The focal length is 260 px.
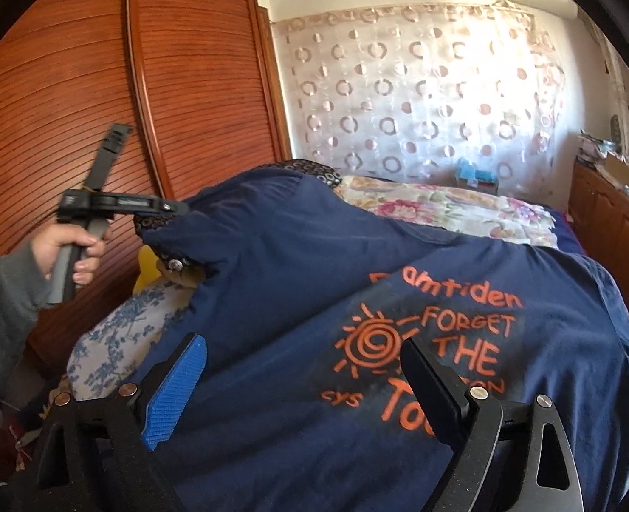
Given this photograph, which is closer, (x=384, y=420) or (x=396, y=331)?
(x=384, y=420)

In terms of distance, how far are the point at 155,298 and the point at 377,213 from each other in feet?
3.15

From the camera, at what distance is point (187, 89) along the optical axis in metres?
0.76

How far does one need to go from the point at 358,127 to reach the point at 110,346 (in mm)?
2110

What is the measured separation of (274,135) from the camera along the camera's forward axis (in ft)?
4.12

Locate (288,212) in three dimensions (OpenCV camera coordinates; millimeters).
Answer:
(-34, -57, 340)

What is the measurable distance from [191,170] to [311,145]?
59.85 inches

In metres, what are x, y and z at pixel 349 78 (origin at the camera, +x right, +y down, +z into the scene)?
(0.290, -1.383, 1.698)

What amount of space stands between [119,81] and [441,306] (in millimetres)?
1025

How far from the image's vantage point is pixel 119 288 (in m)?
0.71

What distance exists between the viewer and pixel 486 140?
147.5cm

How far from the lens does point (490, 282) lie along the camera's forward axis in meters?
0.24

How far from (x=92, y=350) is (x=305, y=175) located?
39.7 centimetres

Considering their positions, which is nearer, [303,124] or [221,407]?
[221,407]

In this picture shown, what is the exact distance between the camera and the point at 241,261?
29.1 centimetres

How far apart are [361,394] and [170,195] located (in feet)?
2.94

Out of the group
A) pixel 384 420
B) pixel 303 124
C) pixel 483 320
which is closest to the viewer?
pixel 384 420

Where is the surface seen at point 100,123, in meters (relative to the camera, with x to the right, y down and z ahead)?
(-0.657, -0.422, 0.528)

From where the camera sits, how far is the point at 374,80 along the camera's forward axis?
64.03 inches

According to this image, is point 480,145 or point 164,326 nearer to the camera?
point 164,326

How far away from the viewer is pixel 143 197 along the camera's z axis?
25.3 cm

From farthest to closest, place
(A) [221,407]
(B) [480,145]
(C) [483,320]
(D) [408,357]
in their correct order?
(B) [480,145] → (C) [483,320] → (A) [221,407] → (D) [408,357]

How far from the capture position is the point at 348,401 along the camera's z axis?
6.32 inches
